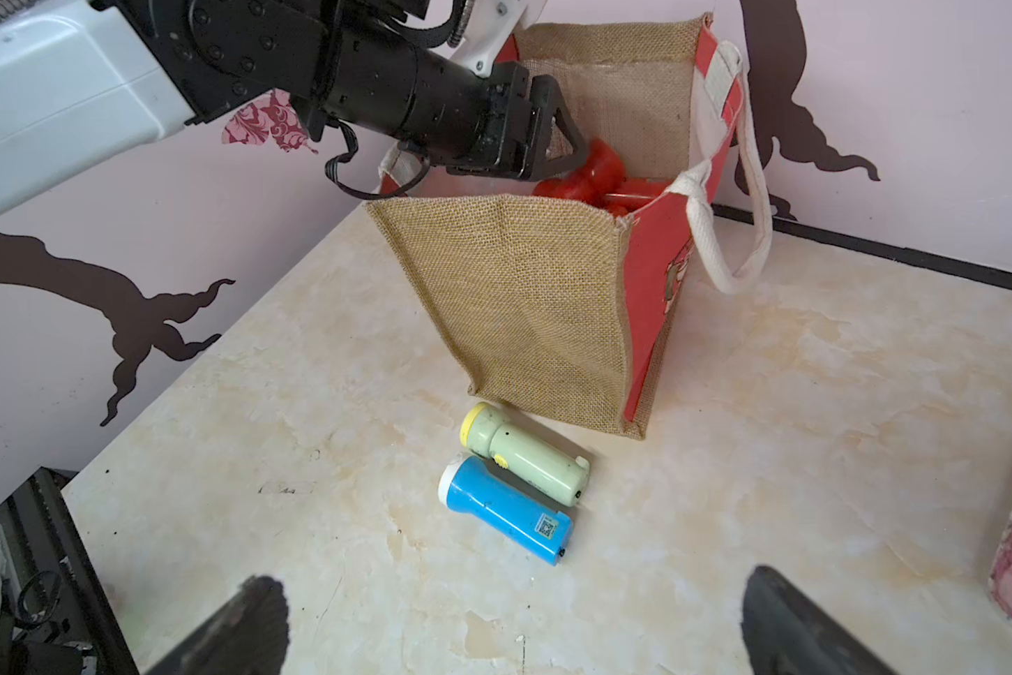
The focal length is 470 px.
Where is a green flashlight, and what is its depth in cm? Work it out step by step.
Location: (491, 435)
Edges: (465, 418), (583, 487)
Span in pixels = √((583 - 465)² + (487 - 418)²) = 137 px
Physical span ≈ 12.2 cm
Depth = focal length × physical span / span in pixels = 470 × 12.2 / 137 = 41.9 cm
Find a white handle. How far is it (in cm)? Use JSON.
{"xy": [691, 185], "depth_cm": 26.2}
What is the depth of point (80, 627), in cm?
46.3
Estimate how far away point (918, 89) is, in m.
0.419
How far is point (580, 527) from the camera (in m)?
0.404
